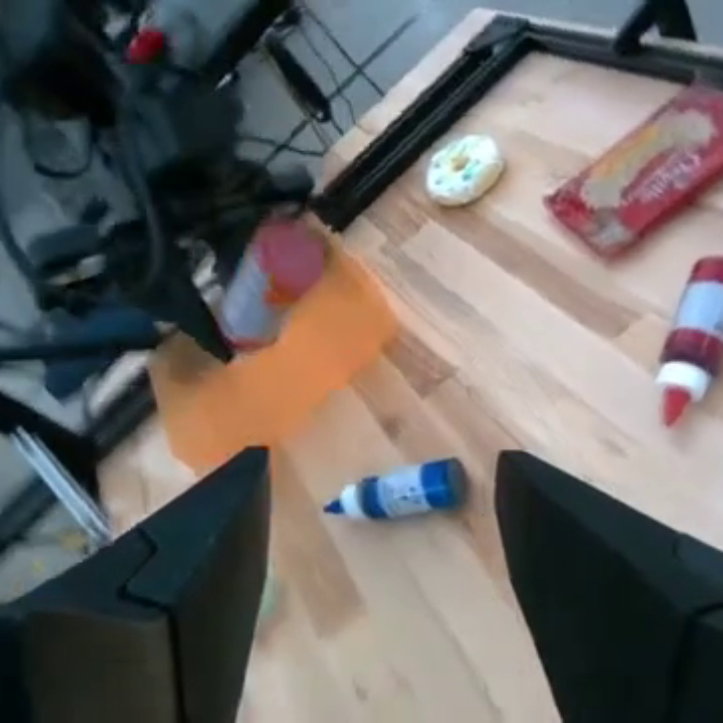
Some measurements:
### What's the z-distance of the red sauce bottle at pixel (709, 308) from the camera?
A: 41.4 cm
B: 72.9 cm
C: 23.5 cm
A

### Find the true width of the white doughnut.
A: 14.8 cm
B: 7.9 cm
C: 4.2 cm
B

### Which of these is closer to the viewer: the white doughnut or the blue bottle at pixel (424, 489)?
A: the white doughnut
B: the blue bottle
B

